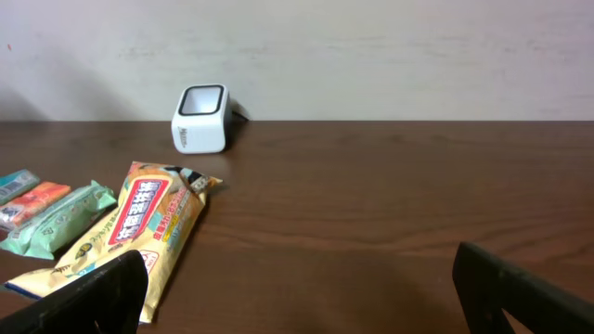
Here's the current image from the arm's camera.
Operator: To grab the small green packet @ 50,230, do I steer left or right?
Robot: left
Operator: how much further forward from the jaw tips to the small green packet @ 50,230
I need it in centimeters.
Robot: about 18.8 centimetres
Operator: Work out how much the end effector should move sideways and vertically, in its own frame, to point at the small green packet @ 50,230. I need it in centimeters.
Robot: left: 26.2 centimetres, down: 12.5 centimetres
